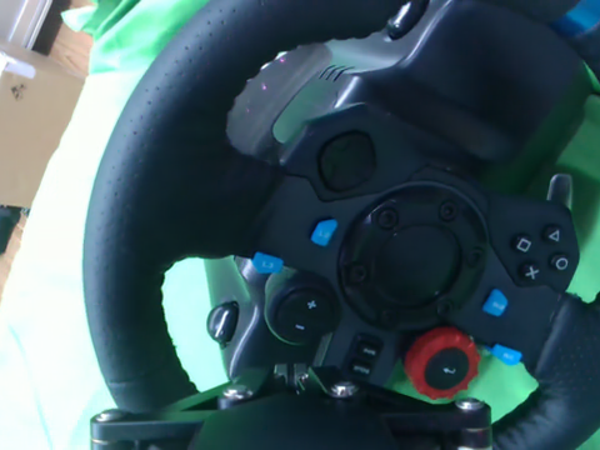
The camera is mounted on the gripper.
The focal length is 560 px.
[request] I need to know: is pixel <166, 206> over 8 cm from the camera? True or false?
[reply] true
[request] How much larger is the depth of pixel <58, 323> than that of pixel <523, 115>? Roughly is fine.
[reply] approx. 28 cm
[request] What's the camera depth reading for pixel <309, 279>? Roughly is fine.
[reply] approx. 24 cm
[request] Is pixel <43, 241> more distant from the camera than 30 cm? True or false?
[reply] true
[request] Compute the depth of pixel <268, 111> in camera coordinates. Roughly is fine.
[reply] approx. 25 cm
